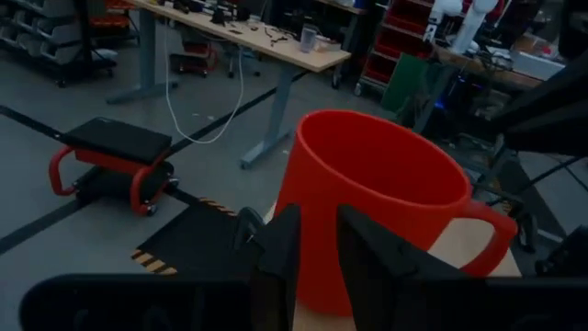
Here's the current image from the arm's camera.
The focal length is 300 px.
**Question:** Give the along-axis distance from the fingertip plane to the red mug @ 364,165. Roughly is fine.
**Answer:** 9 cm from the fingertips.

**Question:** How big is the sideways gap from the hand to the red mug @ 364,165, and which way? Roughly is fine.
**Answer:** That's 3 cm right.

